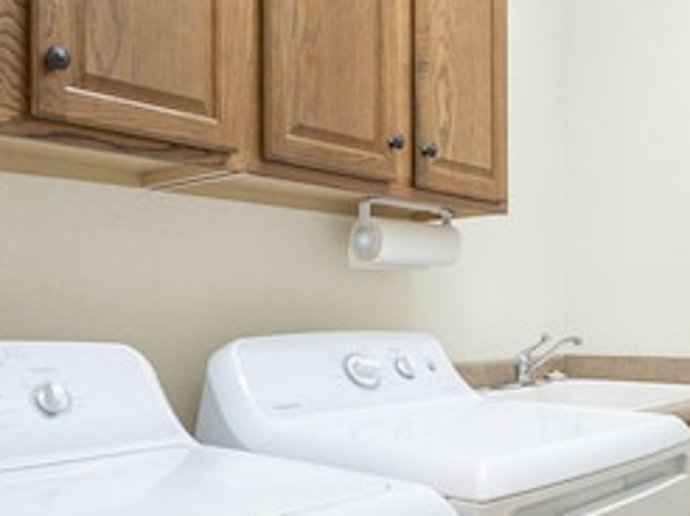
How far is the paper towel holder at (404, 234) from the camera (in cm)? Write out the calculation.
Edges: (348, 233), (460, 233)
True size ≈ 25.4 cm
Apparent size = 460 - 348 = 112 px
Focal length ≈ 800 px
Depth = focal length * true size / apparent size = 800 * 25.4 / 112 = 181.4 cm
